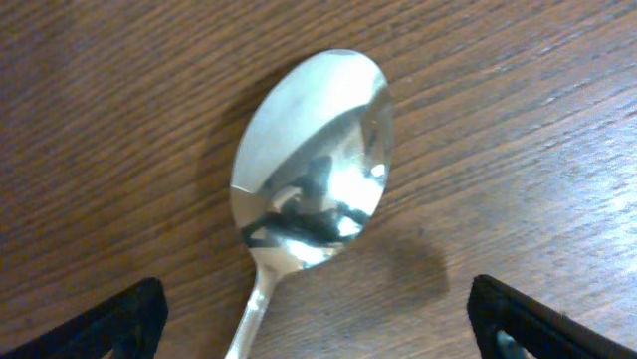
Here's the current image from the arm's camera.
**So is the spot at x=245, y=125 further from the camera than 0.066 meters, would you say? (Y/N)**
Y

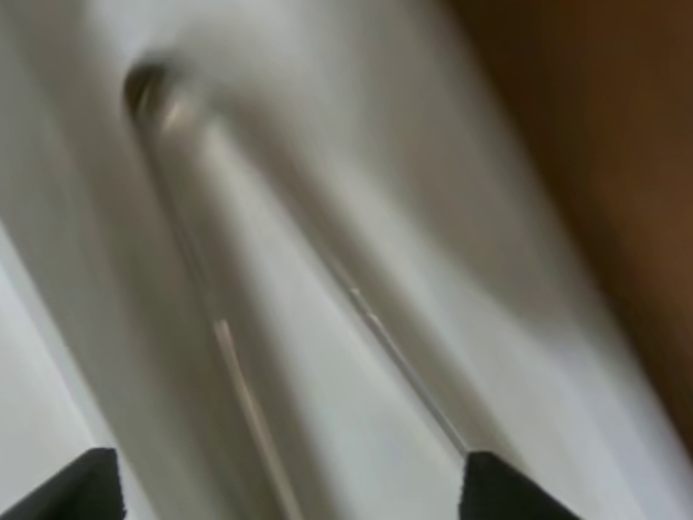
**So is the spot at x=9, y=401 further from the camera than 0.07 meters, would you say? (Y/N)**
Y

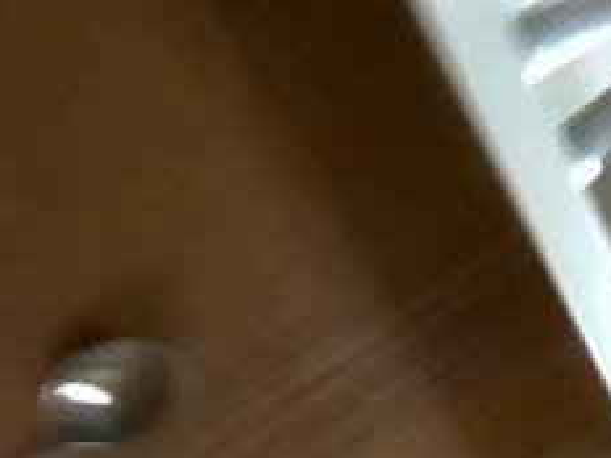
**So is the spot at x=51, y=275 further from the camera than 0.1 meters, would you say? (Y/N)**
Y

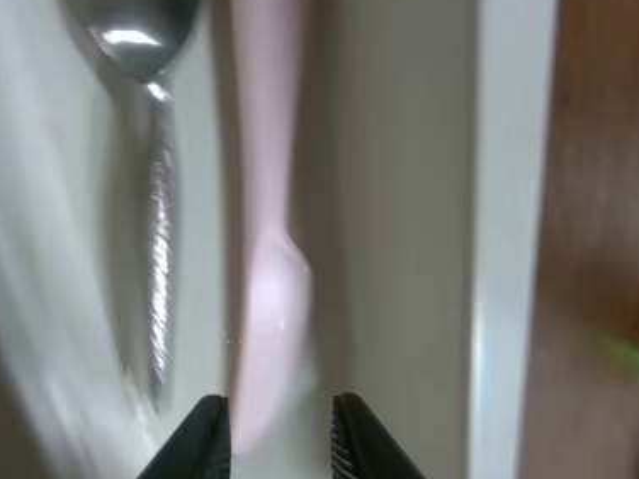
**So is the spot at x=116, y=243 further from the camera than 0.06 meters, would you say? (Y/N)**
Y

